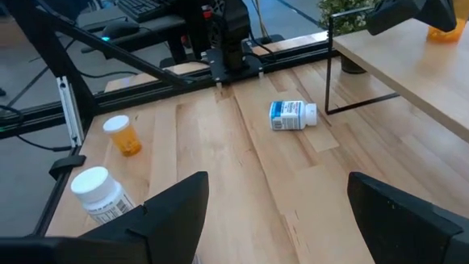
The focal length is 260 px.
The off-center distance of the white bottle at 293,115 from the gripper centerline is 5.2 centimetres to the right.
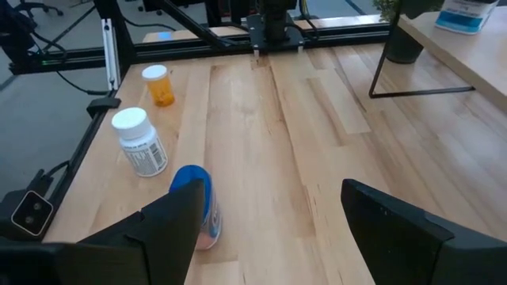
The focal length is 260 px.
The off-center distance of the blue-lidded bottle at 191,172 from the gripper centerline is 7.2 centimetres to the left.
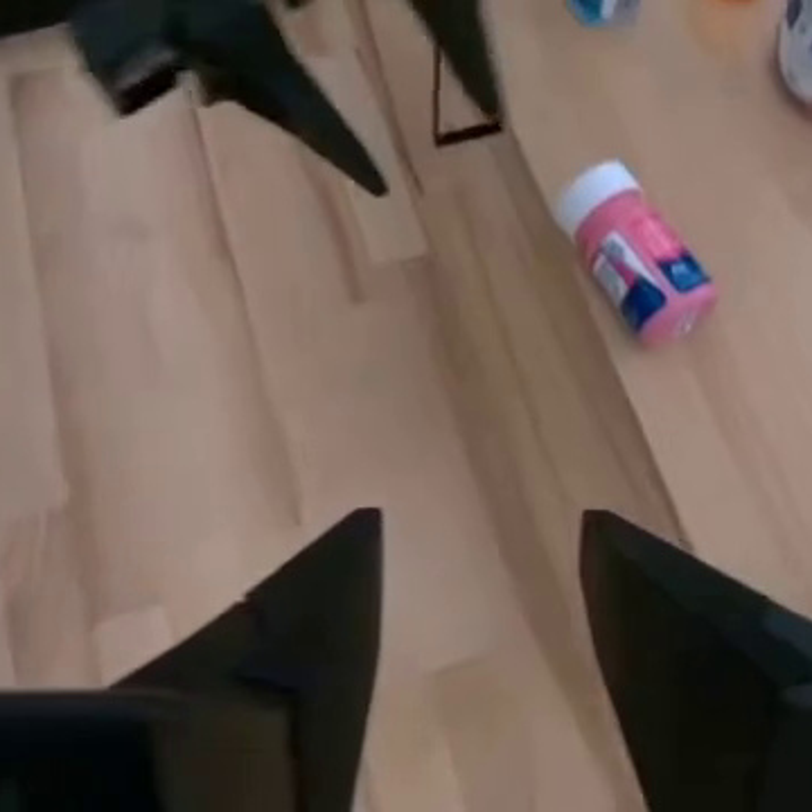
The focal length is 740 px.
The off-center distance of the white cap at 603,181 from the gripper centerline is 6.9 centimetres to the right.
